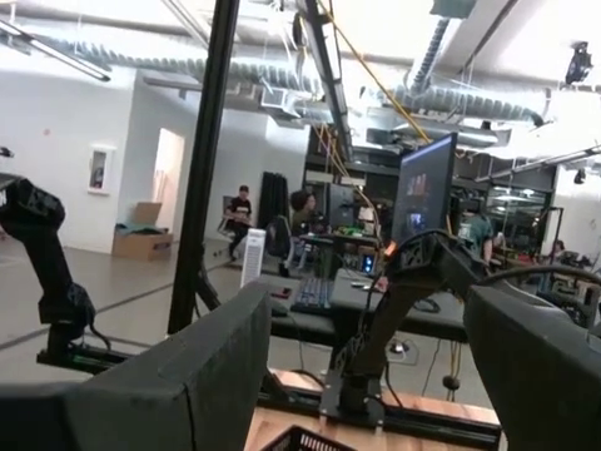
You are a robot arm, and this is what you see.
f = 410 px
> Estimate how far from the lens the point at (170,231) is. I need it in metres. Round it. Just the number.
6.0
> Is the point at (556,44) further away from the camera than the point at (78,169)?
No.
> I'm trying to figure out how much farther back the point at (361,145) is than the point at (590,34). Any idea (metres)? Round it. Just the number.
2.0
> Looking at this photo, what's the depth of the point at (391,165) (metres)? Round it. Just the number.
5.5
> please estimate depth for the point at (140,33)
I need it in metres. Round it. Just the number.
4.9
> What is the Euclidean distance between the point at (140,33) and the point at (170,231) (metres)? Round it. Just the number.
2.6
